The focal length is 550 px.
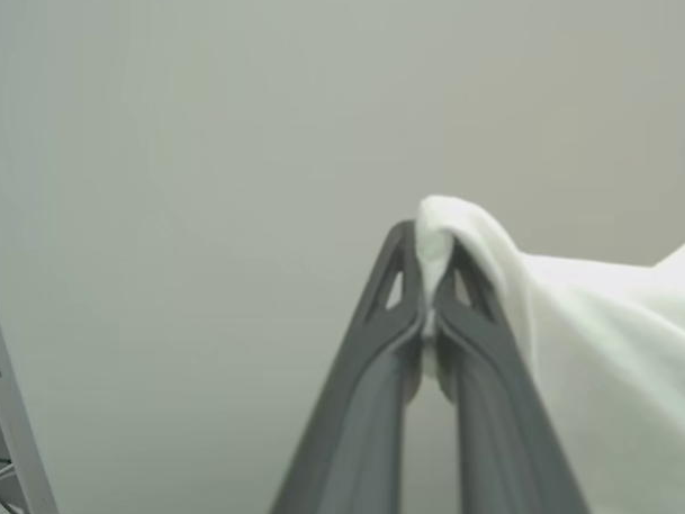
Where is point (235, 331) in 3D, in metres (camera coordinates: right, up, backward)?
(-0.095, -0.065, -0.518)

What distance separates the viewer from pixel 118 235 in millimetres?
481

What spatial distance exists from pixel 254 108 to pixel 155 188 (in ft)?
0.347

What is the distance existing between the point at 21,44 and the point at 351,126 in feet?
0.829

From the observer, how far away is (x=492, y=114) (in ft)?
1.431

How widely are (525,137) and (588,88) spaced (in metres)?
0.066

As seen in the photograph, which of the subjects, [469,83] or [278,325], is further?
[278,325]

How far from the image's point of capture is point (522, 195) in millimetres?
462

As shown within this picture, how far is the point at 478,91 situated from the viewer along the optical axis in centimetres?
42.9

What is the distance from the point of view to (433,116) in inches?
17.21

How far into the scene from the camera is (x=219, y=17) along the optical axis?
16.12 inches

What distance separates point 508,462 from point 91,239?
47.9 cm

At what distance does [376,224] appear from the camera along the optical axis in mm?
474

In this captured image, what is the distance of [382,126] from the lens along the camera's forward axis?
441 mm

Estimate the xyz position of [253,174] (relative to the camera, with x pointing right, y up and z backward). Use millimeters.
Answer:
(-72, 69, -457)

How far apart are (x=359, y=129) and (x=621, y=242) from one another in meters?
0.262

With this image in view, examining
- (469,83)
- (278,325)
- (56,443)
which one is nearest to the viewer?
(469,83)

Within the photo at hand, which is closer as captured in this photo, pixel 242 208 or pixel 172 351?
pixel 242 208

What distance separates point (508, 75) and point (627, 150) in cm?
12.8

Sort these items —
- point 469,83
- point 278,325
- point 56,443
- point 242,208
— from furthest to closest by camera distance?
point 56,443, point 278,325, point 242,208, point 469,83

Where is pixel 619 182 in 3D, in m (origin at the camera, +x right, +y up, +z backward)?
(0.245, 0.065, -0.458)

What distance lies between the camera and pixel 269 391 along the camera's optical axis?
54.5 centimetres

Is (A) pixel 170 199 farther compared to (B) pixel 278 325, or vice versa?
(B) pixel 278 325
